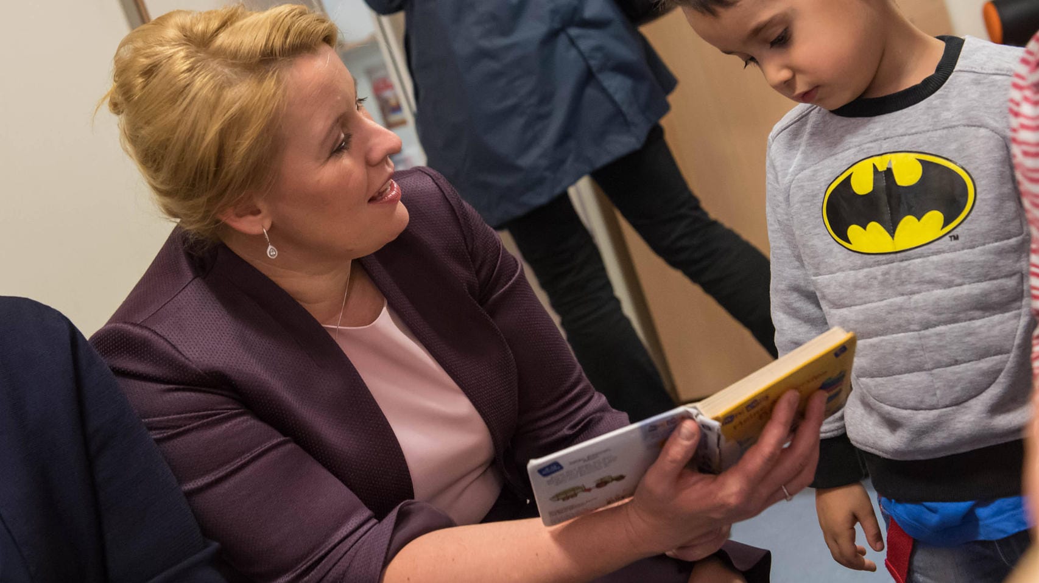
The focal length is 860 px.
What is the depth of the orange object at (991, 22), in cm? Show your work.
Edge pixels: (987, 0), (997, 43)
Physical size ≈ 6.2 cm
Apparent size = √((997 − 987)² + (43 − 0)²) = 44 px
Depth = focal length × physical size ÷ apparent size = 860 × 6.2 ÷ 44 = 121.2 cm
